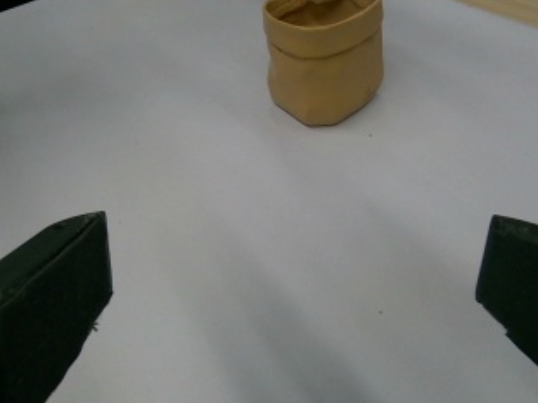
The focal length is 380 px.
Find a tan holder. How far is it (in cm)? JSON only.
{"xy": [324, 35], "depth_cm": 21.7}
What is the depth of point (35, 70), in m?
0.375
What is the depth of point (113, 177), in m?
0.270
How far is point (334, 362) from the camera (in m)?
0.178
